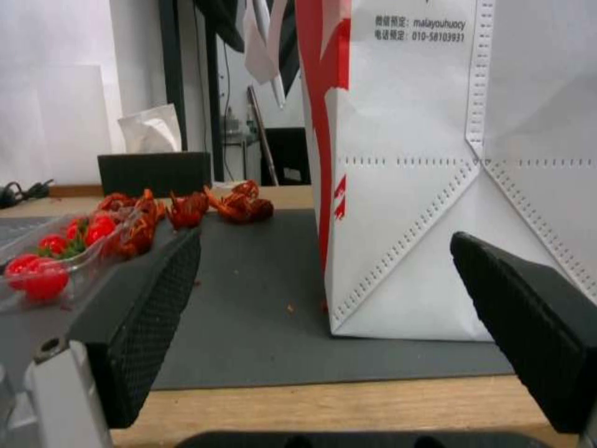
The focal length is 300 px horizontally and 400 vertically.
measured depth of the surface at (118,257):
36.3 centimeters.
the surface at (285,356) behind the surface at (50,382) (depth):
15.6 centimeters.
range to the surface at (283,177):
277.4 centimeters.
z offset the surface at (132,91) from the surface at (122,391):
74.9 centimeters.
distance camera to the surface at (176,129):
71.9 centimeters.
